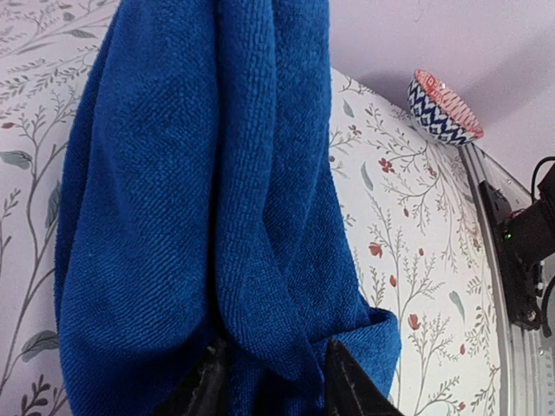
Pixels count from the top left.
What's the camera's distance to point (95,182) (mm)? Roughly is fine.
81mm.
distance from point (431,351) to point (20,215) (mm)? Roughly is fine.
259mm.
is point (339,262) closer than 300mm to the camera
Yep.
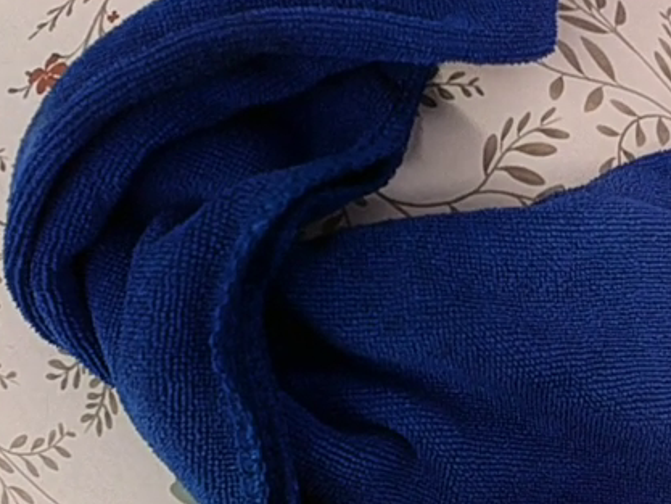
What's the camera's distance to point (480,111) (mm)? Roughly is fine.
133mm.
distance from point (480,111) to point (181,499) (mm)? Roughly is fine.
121mm.
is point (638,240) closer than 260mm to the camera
Yep.
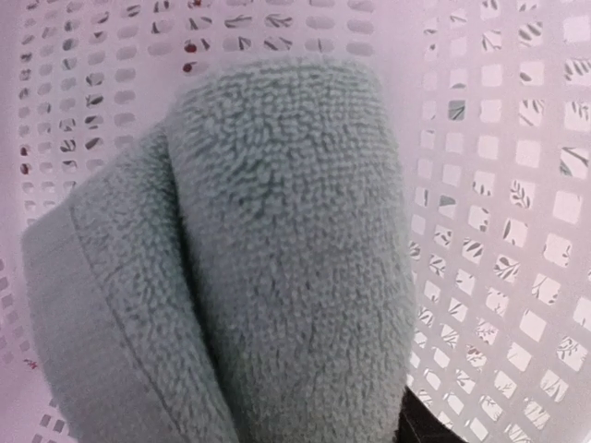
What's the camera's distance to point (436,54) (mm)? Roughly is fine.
113mm.
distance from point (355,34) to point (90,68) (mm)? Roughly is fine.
117mm.
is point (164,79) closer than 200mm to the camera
Yep.
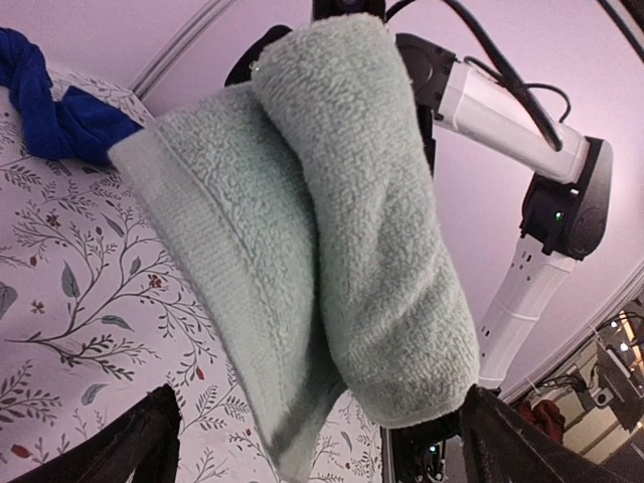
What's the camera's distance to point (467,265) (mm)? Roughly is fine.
602mm.
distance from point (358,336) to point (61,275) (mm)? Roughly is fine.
219mm.
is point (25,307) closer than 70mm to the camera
Nope.
